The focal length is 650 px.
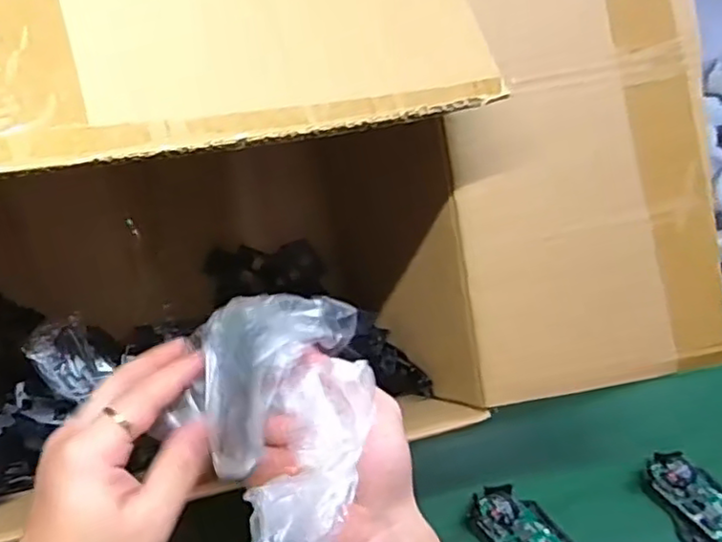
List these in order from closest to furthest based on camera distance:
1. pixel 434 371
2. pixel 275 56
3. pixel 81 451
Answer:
pixel 81 451 < pixel 275 56 < pixel 434 371

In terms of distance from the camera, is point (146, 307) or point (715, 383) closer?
point (146, 307)

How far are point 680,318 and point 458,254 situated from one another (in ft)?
0.524

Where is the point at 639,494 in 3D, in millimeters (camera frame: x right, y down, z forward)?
(240, 202, 610)

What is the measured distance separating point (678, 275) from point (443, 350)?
0.525 ft

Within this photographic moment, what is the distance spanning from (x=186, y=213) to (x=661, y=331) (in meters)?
0.390

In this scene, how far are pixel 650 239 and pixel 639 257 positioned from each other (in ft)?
0.043

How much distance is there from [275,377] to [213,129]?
13.2 cm

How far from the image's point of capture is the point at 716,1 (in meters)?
1.171

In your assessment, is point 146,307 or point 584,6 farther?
point 146,307

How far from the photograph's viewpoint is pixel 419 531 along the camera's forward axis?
341 millimetres

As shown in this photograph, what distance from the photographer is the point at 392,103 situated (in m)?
0.379

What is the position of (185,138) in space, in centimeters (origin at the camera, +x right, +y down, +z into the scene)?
(-9.2, -6.7, 33.4)

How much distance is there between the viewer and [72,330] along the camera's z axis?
0.467m

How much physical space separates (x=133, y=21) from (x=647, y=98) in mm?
344

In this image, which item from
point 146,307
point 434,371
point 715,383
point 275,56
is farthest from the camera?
point 715,383

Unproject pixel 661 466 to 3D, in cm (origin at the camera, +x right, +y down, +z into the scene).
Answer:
(25.8, 17.7, 61.6)

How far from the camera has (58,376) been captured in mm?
443

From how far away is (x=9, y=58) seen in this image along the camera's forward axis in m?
0.318

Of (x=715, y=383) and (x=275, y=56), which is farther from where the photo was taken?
(x=715, y=383)

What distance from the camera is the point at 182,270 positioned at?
1.956 feet

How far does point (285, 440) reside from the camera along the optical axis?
324mm

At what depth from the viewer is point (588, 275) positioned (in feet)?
1.593
